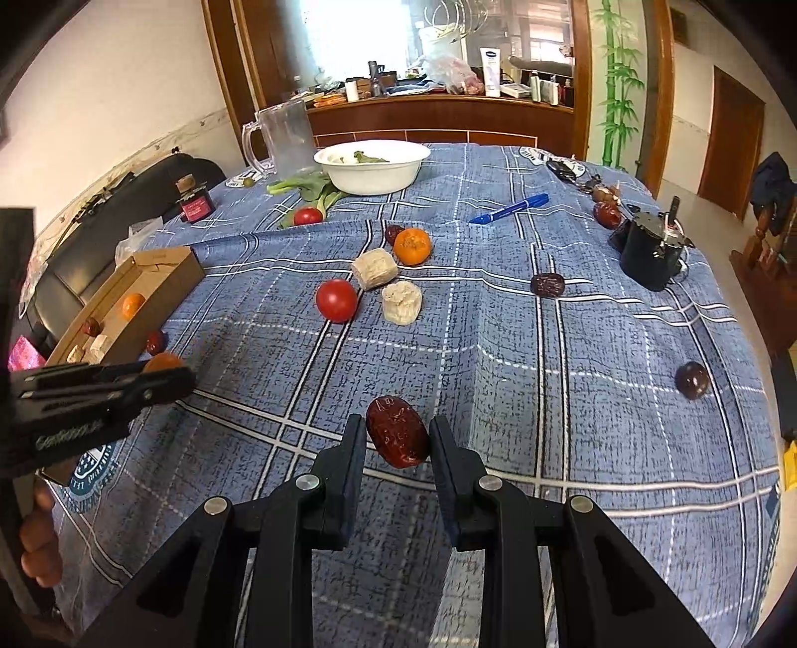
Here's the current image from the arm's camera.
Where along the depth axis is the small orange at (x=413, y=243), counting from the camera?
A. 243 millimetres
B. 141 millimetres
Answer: A
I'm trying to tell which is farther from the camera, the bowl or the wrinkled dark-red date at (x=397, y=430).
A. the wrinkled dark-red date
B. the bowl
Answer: B
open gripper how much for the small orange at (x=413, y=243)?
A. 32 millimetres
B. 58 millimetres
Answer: A
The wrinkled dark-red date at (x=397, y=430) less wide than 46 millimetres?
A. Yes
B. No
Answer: A
